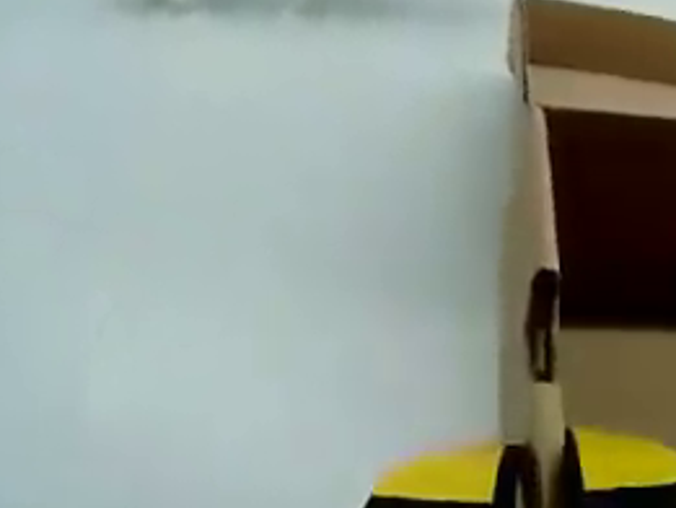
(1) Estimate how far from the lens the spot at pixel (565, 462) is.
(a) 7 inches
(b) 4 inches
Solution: b
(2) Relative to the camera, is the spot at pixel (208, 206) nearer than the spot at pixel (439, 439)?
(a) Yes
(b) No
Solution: b
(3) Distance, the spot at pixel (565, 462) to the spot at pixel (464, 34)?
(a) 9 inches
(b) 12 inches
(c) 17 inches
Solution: b
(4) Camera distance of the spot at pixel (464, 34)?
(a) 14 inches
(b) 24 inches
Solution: a
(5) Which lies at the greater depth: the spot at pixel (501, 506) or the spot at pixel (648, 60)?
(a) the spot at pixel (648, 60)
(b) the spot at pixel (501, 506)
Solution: a
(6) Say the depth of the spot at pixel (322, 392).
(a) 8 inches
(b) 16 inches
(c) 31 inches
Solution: a
